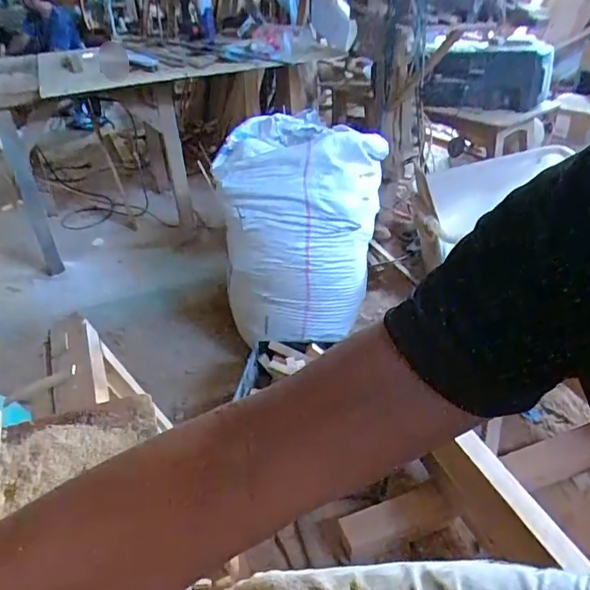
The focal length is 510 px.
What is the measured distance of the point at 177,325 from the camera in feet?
6.046

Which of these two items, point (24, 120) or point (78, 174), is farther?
point (78, 174)

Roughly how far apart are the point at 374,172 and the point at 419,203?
0.298 meters

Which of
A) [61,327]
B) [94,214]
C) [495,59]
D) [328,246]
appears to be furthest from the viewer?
[94,214]

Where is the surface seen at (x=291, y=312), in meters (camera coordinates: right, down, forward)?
(-0.009, 0.051, 1.520)

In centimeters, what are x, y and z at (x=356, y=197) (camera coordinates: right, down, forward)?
(16.6, -26.2, 136.2)

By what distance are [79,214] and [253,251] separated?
4.423ft

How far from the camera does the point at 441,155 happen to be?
264.1cm

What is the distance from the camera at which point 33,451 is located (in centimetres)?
42.6

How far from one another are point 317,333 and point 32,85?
49.71 inches

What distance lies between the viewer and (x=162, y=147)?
7.571ft

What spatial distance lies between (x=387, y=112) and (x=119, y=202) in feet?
4.395

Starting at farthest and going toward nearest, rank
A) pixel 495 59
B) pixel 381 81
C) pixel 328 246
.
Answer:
pixel 495 59, pixel 381 81, pixel 328 246

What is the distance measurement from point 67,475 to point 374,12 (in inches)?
62.37

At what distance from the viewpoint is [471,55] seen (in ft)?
6.132

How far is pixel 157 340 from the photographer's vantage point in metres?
1.831

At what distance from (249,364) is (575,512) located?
2.948ft

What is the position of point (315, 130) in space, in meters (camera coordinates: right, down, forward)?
(0.058, -0.462, 1.428)

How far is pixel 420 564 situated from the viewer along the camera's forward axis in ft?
1.838

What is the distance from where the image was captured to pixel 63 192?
234.0 centimetres

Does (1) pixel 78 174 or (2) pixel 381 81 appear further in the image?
(1) pixel 78 174

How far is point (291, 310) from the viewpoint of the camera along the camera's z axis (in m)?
1.515
